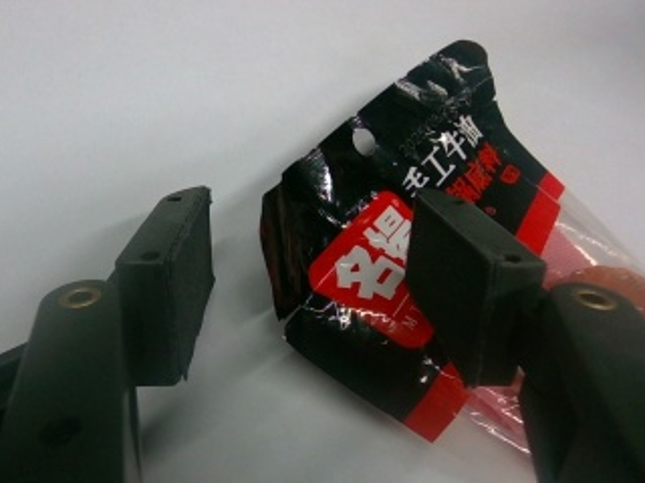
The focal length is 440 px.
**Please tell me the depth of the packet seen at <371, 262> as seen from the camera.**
11.1cm

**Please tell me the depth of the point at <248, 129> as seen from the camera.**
13.5cm

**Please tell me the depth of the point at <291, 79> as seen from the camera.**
15.3cm

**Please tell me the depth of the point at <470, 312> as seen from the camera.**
7.8cm

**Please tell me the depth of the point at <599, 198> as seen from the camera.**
18.1cm

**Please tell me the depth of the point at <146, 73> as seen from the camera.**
13.1cm

